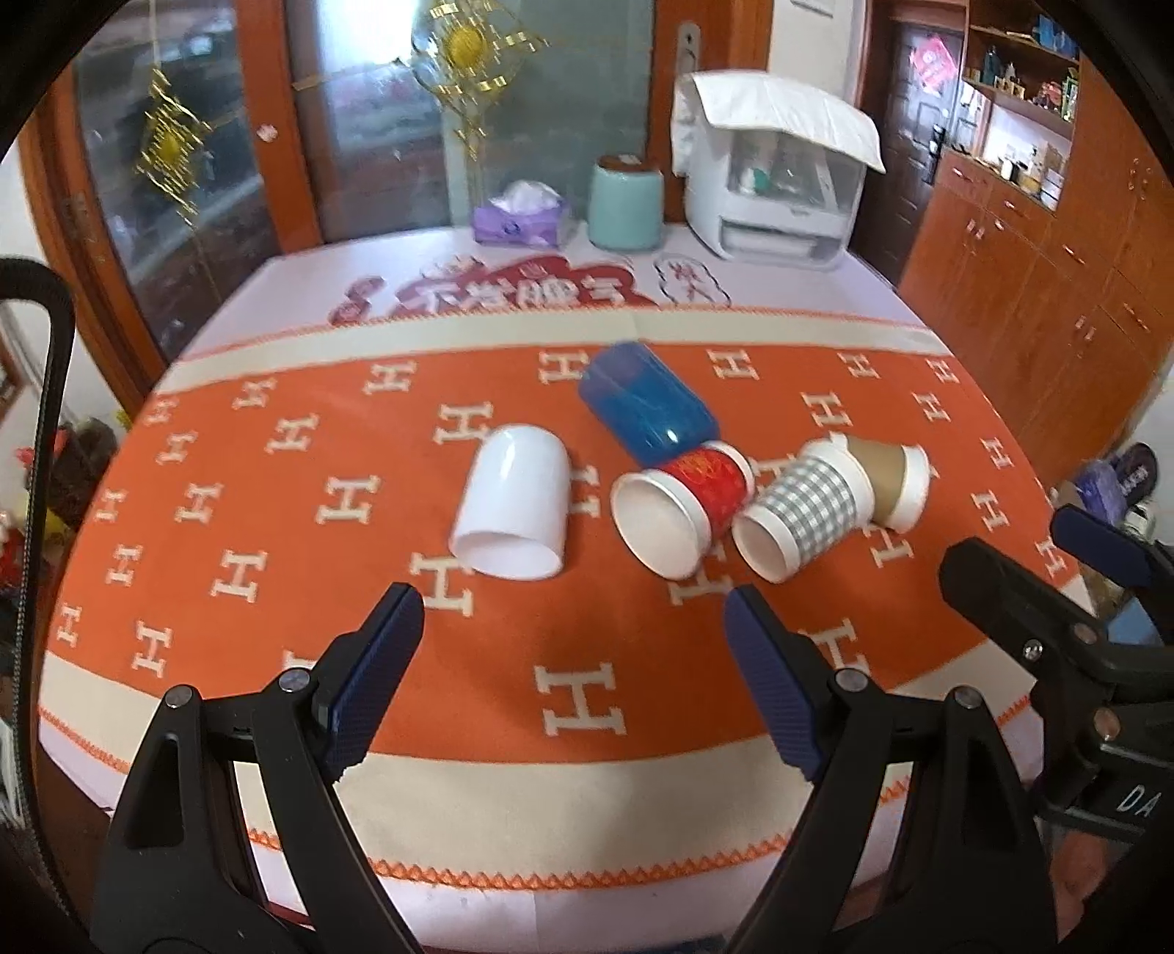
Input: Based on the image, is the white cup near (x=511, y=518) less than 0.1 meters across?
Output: yes
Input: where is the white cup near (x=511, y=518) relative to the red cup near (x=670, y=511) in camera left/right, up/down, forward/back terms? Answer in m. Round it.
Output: left: 0.10, down: 0.00, back: 0.01
